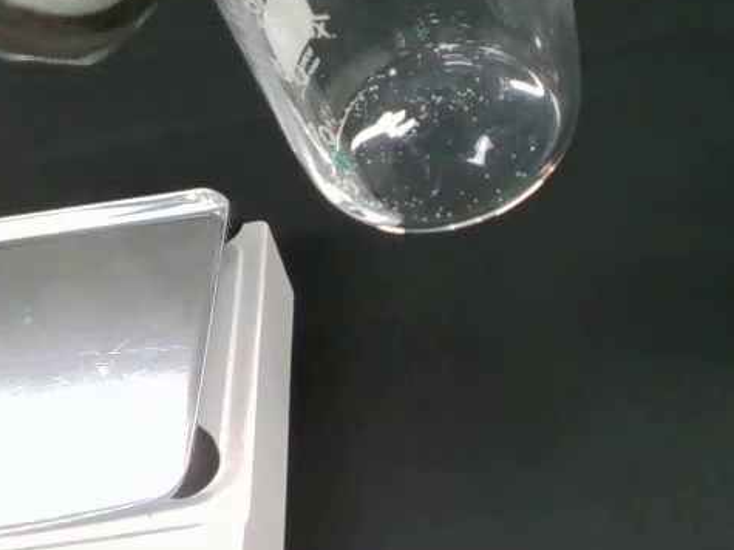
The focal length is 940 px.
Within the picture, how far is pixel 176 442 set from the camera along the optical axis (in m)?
0.33

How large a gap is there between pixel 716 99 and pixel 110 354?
34.7cm

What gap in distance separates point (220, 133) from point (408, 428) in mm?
263

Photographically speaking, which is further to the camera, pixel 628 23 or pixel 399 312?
pixel 628 23

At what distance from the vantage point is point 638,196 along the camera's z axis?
1.551 feet

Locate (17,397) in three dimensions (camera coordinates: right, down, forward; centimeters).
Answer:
(-13.0, 4.6, 35.4)

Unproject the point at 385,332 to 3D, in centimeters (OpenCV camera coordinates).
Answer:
(0.9, 2.7, 44.4)

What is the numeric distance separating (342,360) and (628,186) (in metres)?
0.17

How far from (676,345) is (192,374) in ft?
0.67

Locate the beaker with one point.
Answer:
(405, 65)

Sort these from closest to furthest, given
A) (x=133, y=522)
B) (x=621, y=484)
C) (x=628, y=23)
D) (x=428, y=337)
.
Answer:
(x=133, y=522), (x=621, y=484), (x=428, y=337), (x=628, y=23)

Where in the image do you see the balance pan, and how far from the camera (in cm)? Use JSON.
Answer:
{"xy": [33, 366], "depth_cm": 36.4}

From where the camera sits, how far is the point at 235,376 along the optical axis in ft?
1.19

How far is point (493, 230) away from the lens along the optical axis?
47.6 centimetres

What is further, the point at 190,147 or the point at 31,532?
the point at 190,147

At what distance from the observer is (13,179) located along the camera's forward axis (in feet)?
1.95

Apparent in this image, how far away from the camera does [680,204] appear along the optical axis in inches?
18.21

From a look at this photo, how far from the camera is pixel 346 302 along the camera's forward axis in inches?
18.21

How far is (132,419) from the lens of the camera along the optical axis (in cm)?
33.7
